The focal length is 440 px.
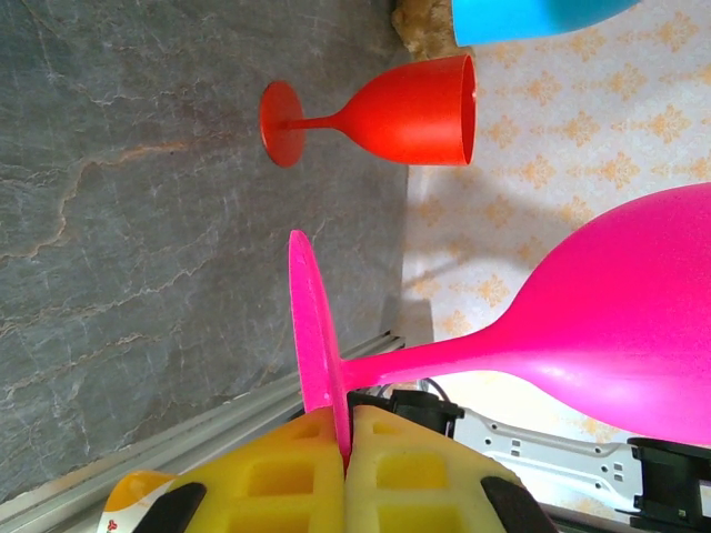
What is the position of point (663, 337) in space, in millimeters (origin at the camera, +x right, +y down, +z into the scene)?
(71, 16, 98)

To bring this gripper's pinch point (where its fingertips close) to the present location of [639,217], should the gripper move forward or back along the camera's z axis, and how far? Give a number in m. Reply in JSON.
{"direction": "forward", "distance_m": 0.019}

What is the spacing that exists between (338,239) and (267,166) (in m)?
0.168

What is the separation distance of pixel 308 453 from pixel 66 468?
8.97 inches

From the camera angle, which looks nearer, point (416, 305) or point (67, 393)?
point (67, 393)

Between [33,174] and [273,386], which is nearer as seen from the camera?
[33,174]

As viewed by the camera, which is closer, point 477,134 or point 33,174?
point 33,174

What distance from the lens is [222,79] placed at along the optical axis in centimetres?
32.0

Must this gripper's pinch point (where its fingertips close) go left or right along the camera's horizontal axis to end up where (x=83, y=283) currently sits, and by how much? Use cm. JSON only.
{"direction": "left", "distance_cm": 14.4}

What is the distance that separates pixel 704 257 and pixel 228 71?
319 mm

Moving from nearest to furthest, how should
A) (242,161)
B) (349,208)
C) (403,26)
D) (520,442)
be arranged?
1. (242,161)
2. (520,442)
3. (349,208)
4. (403,26)

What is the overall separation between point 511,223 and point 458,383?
1.045 ft

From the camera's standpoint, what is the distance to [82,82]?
0.223 metres

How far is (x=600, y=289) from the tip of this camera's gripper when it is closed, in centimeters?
6.9

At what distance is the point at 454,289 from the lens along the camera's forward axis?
821 millimetres

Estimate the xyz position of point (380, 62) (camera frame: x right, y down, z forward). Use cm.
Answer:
(4.3, -29.3, 62.1)

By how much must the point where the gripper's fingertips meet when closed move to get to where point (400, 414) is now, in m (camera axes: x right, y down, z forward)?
(0.054, 0.126, 0.382)

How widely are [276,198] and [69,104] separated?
0.197 metres

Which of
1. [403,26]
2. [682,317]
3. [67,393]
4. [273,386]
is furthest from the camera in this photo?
[403,26]

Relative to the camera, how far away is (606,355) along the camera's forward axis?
0.103 meters

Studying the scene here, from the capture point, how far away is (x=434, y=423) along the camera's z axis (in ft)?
1.548

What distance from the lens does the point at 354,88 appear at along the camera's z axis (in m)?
0.544

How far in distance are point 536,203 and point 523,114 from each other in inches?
6.24

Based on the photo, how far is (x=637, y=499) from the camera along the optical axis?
0.436m

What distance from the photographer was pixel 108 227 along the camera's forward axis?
24.3cm

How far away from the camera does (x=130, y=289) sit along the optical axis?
26.0 cm

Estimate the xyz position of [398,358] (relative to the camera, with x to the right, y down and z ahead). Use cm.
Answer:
(1.3, 2.5, 12.0)
